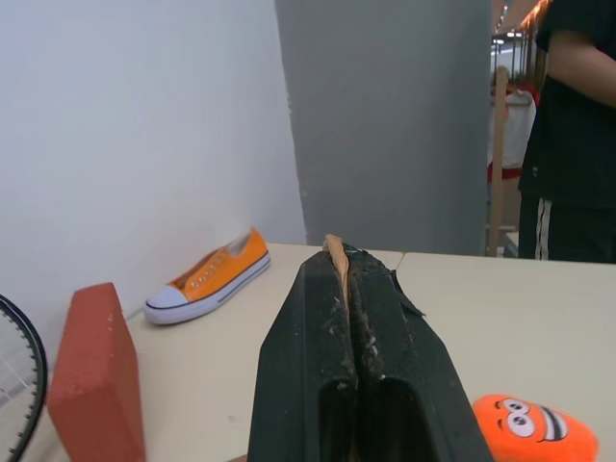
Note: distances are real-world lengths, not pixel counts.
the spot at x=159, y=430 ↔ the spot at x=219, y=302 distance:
24.3 cm
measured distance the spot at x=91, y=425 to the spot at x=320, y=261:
33.9 cm
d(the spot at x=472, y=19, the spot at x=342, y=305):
100.9 cm
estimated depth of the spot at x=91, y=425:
31.9 cm
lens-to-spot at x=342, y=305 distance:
6.8 cm
